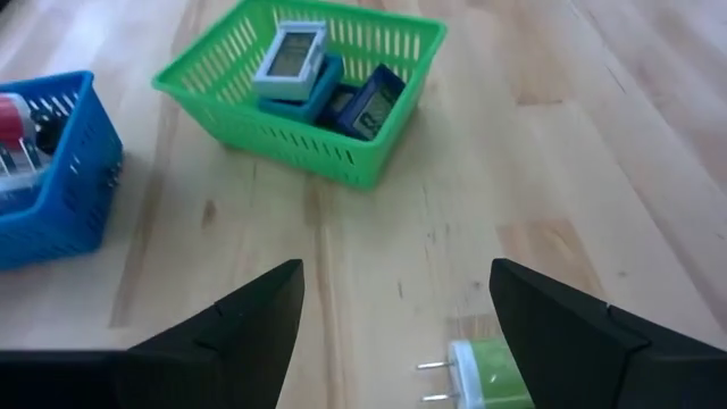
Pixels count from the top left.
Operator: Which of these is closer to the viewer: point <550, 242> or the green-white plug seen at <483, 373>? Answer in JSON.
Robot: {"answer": "green-white plug seen at <483, 373>"}
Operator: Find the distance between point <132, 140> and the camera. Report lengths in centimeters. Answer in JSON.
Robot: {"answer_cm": 27.2}
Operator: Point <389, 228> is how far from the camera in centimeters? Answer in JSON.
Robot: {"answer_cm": 21.2}
